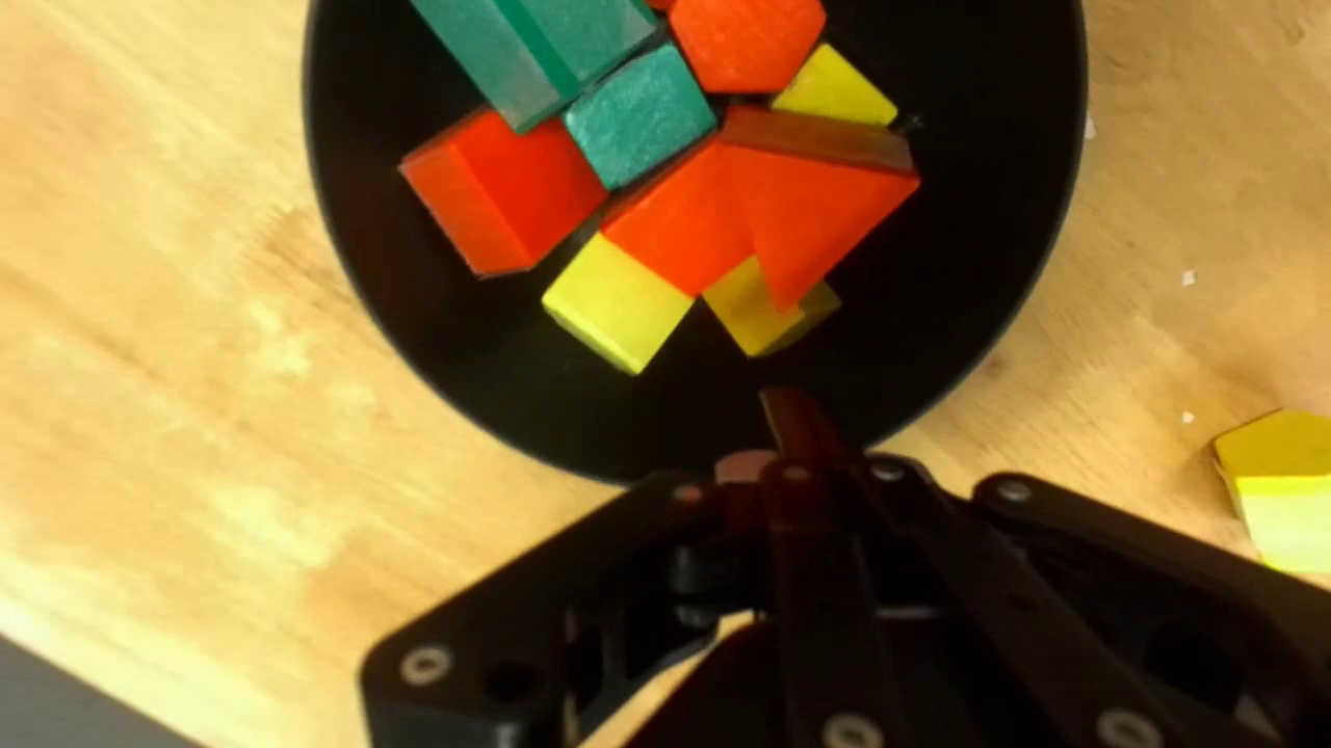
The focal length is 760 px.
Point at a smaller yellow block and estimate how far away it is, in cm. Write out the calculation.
Pixel: (611, 302)
Edges: (565, 269), (664, 340)
Size in the image = √((664 - 565)² + (340 - 269)²) = 122 px
True size ≈ 3.3 cm
Distance = focal length × true size / size in the image = 760 × 3.3 / 122 = 20.6 cm
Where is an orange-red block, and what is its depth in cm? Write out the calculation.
Pixel: (511, 190)
Edges: (443, 229), (572, 139)
Size in the image = √((572 - 443)² + (229 - 139)²) = 157 px
True size ≈ 4.1 cm
Distance = focal length × true size / size in the image = 760 × 4.1 / 157 = 19.8 cm
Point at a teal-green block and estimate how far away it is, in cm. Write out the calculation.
Pixel: (640, 115)
Edges: (582, 151), (695, 81)
Size in the image = √((695 - 582)² + (151 - 81)²) = 133 px
True size ≈ 3.3 cm
Distance = focal length × true size / size in the image = 760 × 3.3 / 133 = 18.9 cm
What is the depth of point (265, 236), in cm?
24.2
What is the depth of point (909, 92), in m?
0.198
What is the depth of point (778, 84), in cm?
19.1
